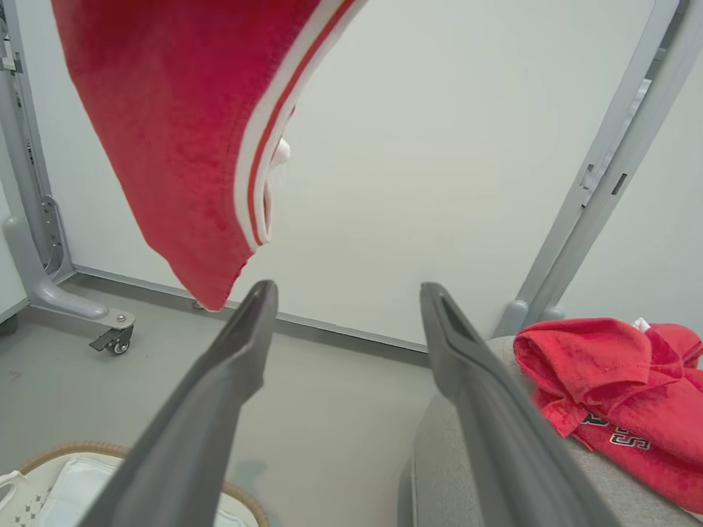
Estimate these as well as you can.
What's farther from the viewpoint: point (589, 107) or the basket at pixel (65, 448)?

point (589, 107)

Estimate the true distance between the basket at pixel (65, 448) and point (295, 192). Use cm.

approximately 48.3 cm

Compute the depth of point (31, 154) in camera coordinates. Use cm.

approximately 63.2 cm

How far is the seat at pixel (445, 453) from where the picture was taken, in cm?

approximately 38.7 cm

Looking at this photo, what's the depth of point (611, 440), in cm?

approximately 27.7 cm

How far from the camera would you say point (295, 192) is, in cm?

approximately 64.4 cm

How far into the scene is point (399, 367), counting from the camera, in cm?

approximately 81.2 cm

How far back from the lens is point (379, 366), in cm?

approximately 80.0 cm

